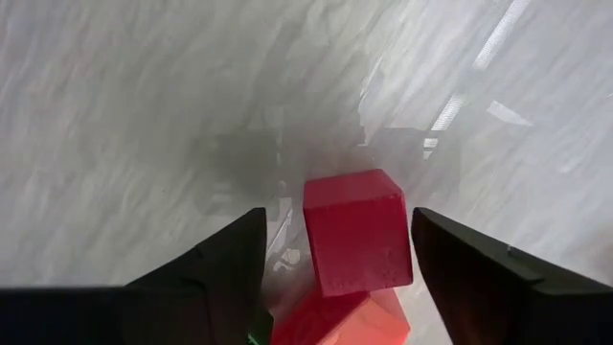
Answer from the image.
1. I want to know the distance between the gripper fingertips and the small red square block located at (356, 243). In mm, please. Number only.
18
